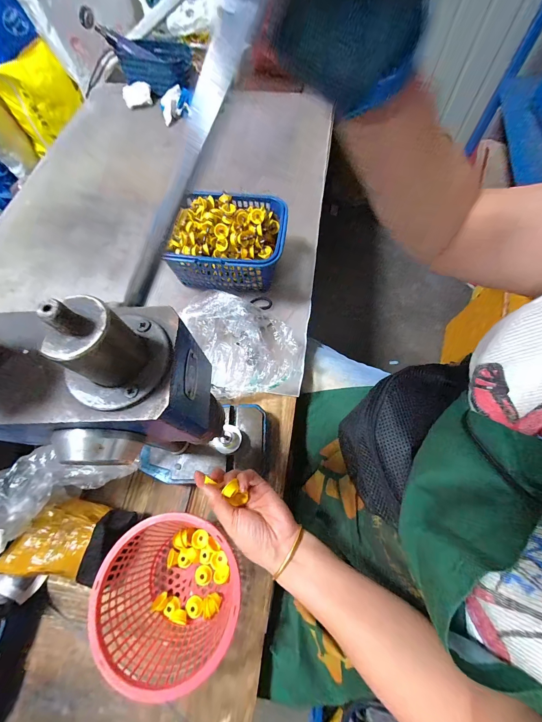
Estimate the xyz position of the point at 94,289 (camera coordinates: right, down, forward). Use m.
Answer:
(-0.376, -0.154, 0.621)

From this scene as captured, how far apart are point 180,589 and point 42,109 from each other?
5.481 ft

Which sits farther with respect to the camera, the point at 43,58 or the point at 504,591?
the point at 43,58

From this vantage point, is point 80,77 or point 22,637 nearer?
point 22,637

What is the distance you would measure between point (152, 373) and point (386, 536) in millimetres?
340

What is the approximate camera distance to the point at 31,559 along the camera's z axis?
376mm

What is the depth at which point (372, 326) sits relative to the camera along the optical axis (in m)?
1.227

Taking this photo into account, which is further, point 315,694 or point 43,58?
point 43,58

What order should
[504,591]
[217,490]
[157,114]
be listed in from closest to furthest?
[504,591], [217,490], [157,114]

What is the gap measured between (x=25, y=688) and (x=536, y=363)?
70.9 cm

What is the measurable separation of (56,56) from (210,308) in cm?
130.1

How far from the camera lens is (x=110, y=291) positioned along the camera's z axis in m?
0.632

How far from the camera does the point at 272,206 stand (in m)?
0.571

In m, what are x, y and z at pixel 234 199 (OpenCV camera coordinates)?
(-0.072, -0.326, 0.577)

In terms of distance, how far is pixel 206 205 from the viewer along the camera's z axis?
0.558 meters

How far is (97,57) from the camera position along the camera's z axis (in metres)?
1.046

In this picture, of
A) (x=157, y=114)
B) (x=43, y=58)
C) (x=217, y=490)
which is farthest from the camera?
(x=43, y=58)

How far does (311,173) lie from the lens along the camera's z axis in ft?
2.197

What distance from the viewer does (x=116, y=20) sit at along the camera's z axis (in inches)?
39.30

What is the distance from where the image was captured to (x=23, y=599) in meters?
0.407

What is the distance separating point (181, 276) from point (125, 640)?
0.561 metres

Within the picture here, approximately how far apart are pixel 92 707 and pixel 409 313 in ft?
4.492

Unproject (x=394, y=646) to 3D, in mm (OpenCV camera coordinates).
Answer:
(110, 253, 246)
